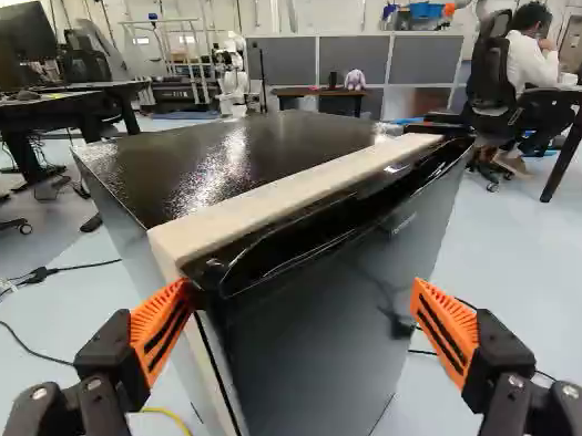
Input: Less than 0.5 metres from the camera: is that where pixel (346,167) is?
Output: Yes.
Input: Tell me how far into the scene pixel (448,92) sits, measured from the camera. A rough figure will do.
Output: 3.4 metres.
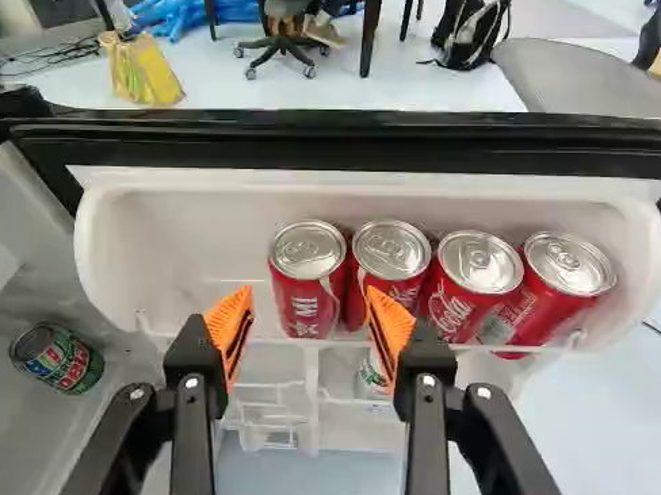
Input: Less than 0.093 metres from the camera: is that where pixel (205,145) is?
Output: No.
Input: Tell me how far into the scene pixel (531,18) sits, measured from the camera. A rough figure will do.
Output: 2.9 metres.
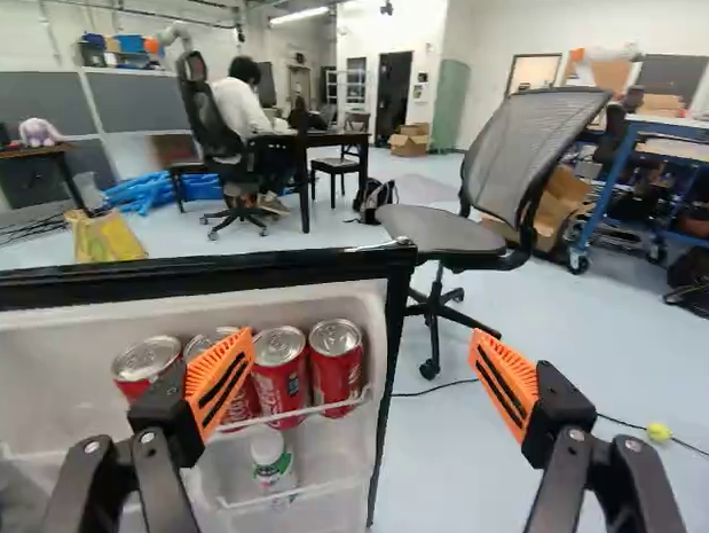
Input: Less than 7 metres from the camera: is that where pixel (329,202) is?
Output: Yes.
Input: Tell me how far into the scene pixel (72,101) sits, measured from the camera. A rough figure will do.
Output: 2.5 metres.
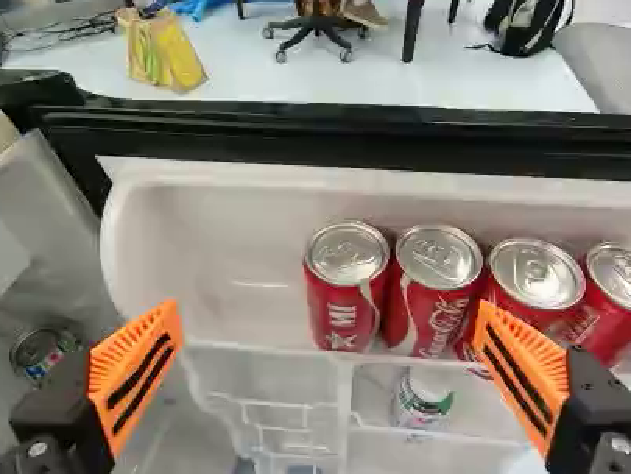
Input: Less than 0.072 metres from the camera: is that where pixel (505,326) is?
Output: No.
Input: Tell me how far into the scene pixel (622,357) sits, measured from the camera. A rough figure will do.
Output: 0.2 metres.
